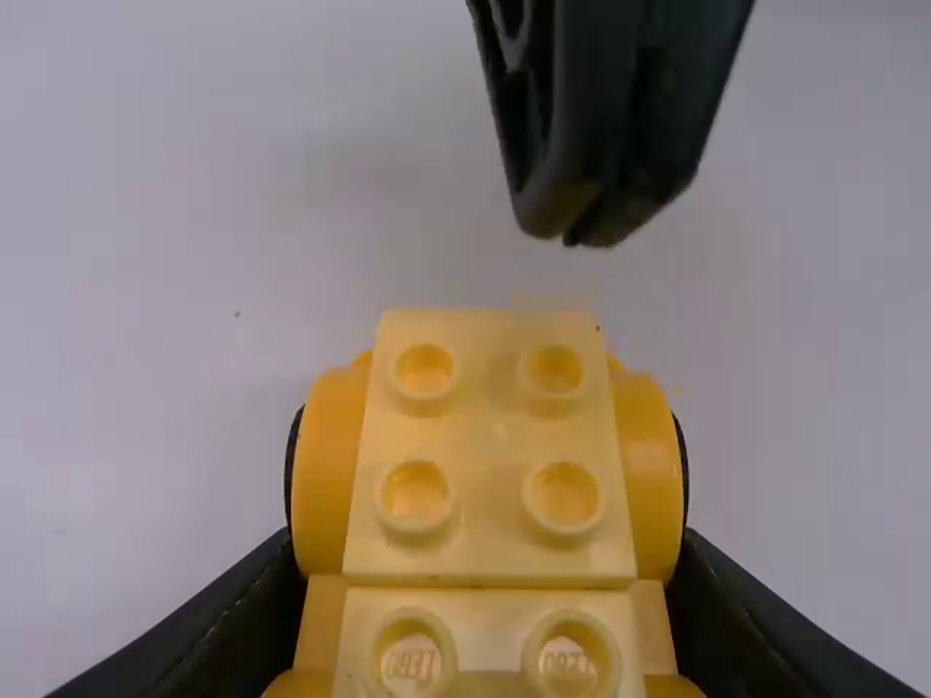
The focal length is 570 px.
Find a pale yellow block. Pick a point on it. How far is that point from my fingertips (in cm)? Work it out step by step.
Where the fingertips would meet: at (480, 560), depth ≈ 9.5 cm
Pale yellow block: at (489, 476), depth ≈ 6.7 cm
Ahead = object depth − fingertip depth = 6.7 − 9.5 = -2.8 cm
Right of the fingertips ≈ 0.1 cm
Down from the fingertips ≈ -2.0 cm
Straight-line distance = √(ahead² + right² + down²) = √((-2.8)² + 0.1² + (-2.0)²) = 3.4 cm
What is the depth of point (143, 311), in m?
0.135
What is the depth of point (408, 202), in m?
0.160
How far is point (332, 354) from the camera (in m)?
0.129
